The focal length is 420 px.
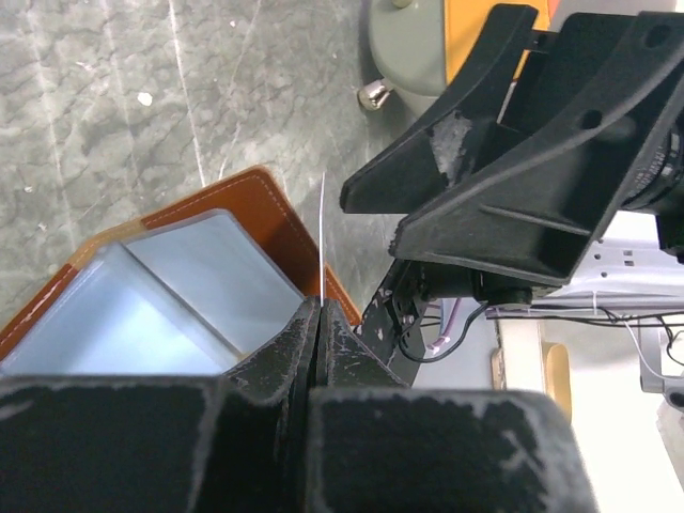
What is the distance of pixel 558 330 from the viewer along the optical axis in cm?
96.6

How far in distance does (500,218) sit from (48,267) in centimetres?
17.9

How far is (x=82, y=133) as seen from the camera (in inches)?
7.17

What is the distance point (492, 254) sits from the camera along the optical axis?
16.7 cm

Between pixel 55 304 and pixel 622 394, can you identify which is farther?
pixel 622 394

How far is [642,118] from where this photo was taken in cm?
14.6

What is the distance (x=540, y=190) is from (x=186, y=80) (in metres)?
0.20

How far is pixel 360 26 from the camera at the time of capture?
1.433ft

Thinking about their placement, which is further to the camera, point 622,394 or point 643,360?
point 622,394

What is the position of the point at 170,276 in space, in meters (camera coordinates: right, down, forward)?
(-0.078, 0.008, 0.192)

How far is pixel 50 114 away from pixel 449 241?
0.556 feet

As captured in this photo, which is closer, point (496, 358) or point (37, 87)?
point (37, 87)

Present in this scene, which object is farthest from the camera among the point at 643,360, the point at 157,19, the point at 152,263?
the point at 643,360

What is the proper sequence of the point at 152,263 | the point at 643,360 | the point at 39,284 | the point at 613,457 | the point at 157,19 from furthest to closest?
the point at 613,457 > the point at 643,360 > the point at 157,19 > the point at 152,263 > the point at 39,284

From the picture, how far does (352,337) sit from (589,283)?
1.261 feet

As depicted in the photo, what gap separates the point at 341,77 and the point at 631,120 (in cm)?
29.1

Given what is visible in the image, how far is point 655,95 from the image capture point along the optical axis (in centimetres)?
14.3

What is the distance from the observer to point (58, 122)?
0.571ft

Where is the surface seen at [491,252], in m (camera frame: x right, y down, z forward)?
(0.060, -0.003, 0.166)

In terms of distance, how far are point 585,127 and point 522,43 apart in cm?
6.7

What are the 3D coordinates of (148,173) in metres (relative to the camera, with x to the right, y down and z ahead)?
(-0.097, -0.043, 0.208)

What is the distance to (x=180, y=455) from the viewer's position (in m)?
0.03

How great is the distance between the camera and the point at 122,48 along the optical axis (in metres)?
0.20
